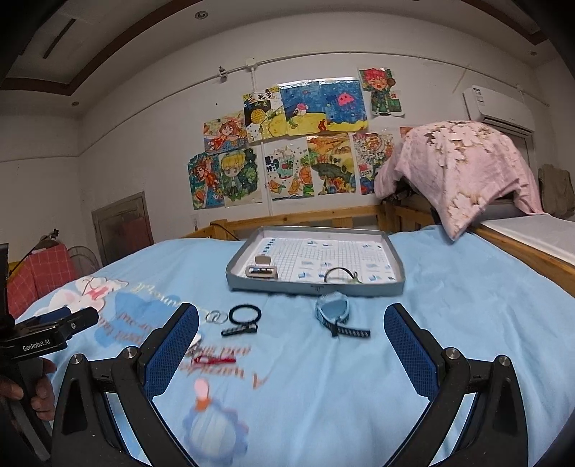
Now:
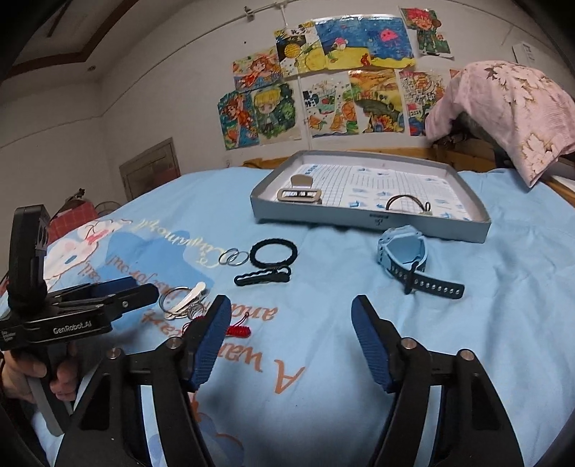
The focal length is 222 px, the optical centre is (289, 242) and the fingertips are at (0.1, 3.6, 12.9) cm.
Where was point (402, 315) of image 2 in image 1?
[328, 351]
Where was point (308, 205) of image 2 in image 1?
[267, 280]
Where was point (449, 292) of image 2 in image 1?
[361, 335]
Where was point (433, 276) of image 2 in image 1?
[350, 325]
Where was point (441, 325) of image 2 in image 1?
[352, 355]
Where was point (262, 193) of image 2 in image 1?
[233, 267]
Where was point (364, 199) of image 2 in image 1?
[310, 270]
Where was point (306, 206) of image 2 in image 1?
[266, 281]
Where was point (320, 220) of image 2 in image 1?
[276, 289]
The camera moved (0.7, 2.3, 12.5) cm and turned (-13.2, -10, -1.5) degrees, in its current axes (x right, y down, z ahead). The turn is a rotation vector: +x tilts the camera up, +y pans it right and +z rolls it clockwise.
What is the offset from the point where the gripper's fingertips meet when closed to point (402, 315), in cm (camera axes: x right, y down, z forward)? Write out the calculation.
In image 1: (328, 351)
Lens distortion: too large to triangulate
Depth ≈ 14.8 cm
Right of the camera ≈ 8.7 cm
Down from the camera ≈ 5.6 cm
From the fingertips = (right, down, depth) - fingertips = (8.7, 5.6, 14.8) - (0.1, 3.6, 12.9) = (8.6, 2.0, 1.9) cm
Is that point where the fingertips would close? no
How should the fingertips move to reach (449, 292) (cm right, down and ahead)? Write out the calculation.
In image 1: (361, 335)
Lens distortion: too large to triangulate
Depth ≈ 14.5 cm
Right of the camera ≈ 13.3 cm
Down from the camera ≈ 4.1 cm
From the fingertips = (right, down, depth) - fingertips = (13.3, 4.1, 14.5) - (0.1, 3.6, 12.9) = (13.2, 0.5, 1.6) cm
Is that point where the fingertips would close? no
